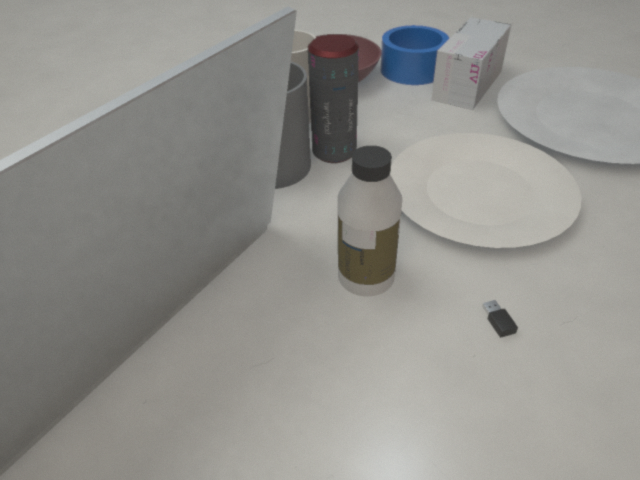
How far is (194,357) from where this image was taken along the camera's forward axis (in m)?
0.427

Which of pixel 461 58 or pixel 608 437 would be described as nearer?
pixel 608 437

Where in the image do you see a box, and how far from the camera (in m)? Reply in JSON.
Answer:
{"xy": [470, 62], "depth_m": 0.659}

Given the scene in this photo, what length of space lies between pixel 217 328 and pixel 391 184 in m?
0.188

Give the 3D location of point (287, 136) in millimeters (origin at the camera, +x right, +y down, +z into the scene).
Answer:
(-34, -107, 546)

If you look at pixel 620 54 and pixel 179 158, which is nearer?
pixel 179 158

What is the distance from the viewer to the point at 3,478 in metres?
0.360

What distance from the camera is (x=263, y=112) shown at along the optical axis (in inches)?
15.78

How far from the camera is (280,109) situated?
42.2 centimetres

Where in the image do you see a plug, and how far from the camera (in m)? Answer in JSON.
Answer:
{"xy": [500, 319], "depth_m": 0.435}

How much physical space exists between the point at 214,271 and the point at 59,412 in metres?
0.165

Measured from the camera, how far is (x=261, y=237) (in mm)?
529

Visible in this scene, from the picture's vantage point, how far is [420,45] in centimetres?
79.7

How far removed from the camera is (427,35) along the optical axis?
2.565 ft

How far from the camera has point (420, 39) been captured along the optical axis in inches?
31.13

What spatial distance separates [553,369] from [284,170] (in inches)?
12.76

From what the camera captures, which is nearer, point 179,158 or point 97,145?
point 97,145

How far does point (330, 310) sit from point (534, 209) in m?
0.243

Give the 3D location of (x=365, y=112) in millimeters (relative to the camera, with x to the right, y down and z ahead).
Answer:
(60, -169, 701)
